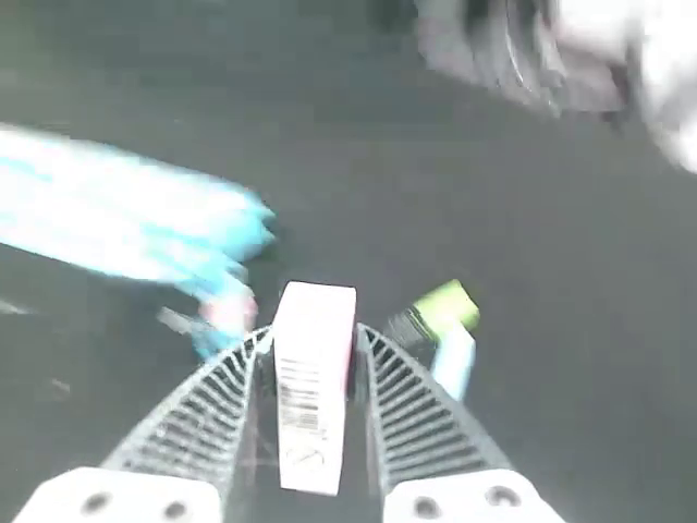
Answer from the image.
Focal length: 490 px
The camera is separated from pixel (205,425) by 9.1 cm.
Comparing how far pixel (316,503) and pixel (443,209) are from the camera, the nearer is pixel (316,503).
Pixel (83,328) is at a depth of 30.7 cm.
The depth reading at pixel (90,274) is 32.4 cm.
